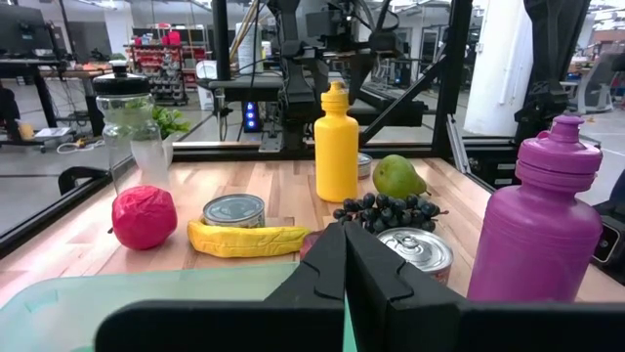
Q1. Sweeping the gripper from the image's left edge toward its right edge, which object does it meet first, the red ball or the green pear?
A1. the red ball

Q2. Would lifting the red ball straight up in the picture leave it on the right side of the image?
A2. no

